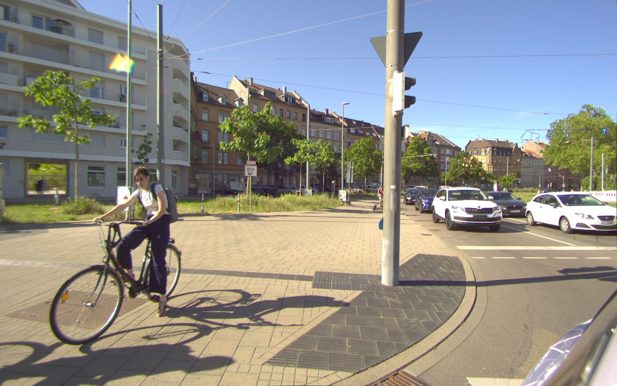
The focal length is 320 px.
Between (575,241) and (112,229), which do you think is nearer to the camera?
(112,229)

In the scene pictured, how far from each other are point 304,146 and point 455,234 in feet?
50.0

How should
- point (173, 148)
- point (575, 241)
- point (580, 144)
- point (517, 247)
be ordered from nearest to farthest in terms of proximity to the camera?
point (517, 247)
point (575, 241)
point (173, 148)
point (580, 144)

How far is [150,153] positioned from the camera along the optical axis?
3700 centimetres

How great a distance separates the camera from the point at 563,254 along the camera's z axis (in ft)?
24.5

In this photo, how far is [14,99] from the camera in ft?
96.7

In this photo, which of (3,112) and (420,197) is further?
(3,112)

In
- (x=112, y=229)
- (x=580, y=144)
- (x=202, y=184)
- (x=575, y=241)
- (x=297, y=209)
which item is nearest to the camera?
(x=112, y=229)

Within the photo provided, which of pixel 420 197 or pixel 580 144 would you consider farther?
pixel 580 144

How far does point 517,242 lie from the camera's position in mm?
9273

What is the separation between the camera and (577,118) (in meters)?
61.5

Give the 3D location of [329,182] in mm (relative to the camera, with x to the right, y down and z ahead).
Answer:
(6299, -1630, 78506)

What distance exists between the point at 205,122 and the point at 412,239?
53439 mm

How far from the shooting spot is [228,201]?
61.6 feet

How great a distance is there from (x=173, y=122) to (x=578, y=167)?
72378 millimetres

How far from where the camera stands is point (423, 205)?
2107 cm

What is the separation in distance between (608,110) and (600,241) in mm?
77316

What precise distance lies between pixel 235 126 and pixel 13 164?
2599cm

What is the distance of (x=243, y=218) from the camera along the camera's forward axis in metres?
13.1

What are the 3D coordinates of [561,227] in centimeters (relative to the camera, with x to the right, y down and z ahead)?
(1002, 143, 1243)

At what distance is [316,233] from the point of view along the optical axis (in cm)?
974

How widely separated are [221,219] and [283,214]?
11.1ft

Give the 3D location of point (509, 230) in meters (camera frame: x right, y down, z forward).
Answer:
(7.46, 1.45, 11.59)
